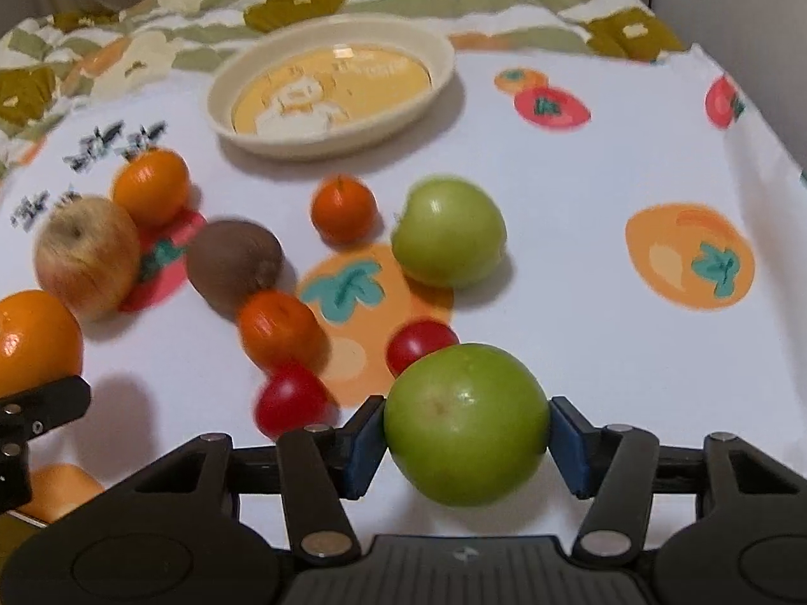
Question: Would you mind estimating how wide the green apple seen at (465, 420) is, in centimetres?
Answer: around 4.4 cm

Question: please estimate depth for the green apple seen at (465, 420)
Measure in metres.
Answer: around 0.115 m

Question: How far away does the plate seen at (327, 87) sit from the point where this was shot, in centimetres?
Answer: around 35.2 cm

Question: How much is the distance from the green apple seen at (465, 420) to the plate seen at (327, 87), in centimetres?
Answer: around 33.0 cm

